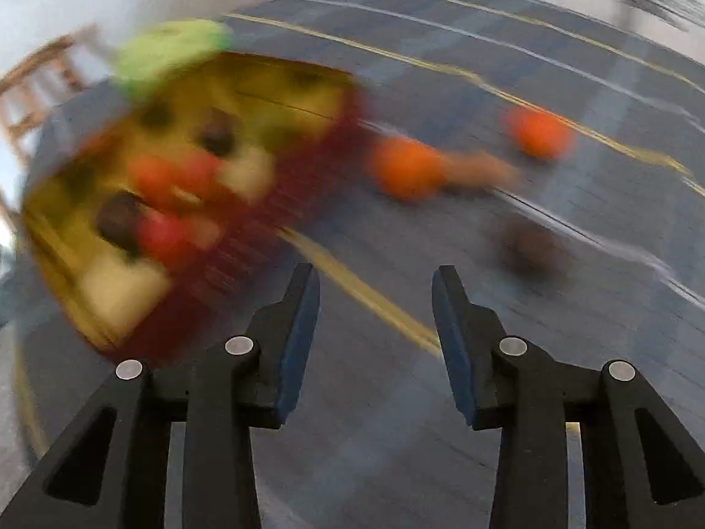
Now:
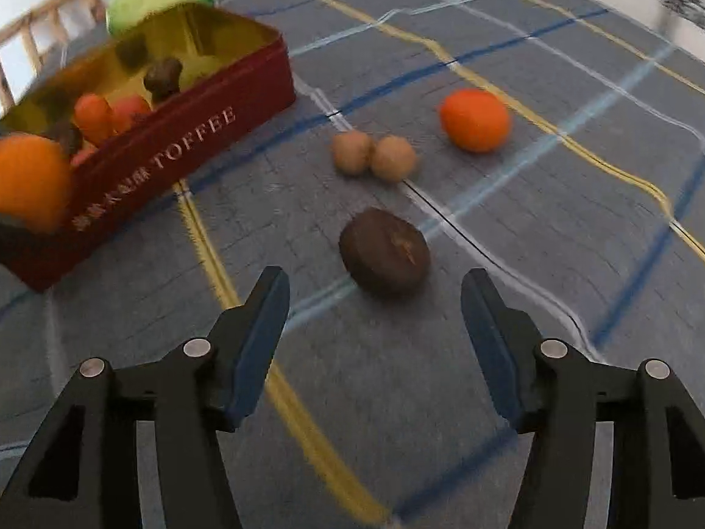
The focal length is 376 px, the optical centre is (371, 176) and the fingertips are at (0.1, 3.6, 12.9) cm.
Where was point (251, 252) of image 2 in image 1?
[413, 285]
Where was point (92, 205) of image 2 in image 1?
[225, 277]
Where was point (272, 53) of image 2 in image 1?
[353, 95]
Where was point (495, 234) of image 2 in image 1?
[593, 222]
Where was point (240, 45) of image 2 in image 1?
[287, 91]
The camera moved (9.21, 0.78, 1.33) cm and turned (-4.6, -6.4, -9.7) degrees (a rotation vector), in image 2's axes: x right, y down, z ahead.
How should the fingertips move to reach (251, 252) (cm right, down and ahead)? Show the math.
In image 1: (413, 285)
Lens distortion: small
With the camera's turn undone = (413, 285) rotated by (4.6, 6.4, 9.7) degrees = (438, 264)
Disparity in x = 438 - 251 = 187 px
Pixels from centre = 438 - 371 = 67 px
Depth = (focal length * move right - pixels from centre * move ahead) / disparity = (376 * 9.21 - 67 * 1.33) / 187 = (3462.96 - 89.11) / 187 = 3373.85 / 187 = 18.0 cm
Right of the camera ≈ -6.1 cm
Down from the camera ≈ 3.8 cm
Offset = (right, down, depth) - fingertips = (-6.1, 3.8, 18.0) - (0.1, 3.6, 12.9) = (-6.2, 0.2, 5.1) cm
Is that point where the fingertips would close? no
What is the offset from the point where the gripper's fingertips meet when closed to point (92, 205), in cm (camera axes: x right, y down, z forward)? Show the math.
In image 1: (225, 277)
Lens distortion: too large to triangulate
Depth ≈ 16.7 cm
Right of the camera ≈ -15.6 cm
Down from the camera ≈ 1.7 cm
Offset = (right, down, depth) - fingertips = (-15.6, 1.7, 16.7) - (0.1, 3.6, 12.9) = (-15.7, -1.9, 3.8) cm
Is that point where the fingertips would close? no
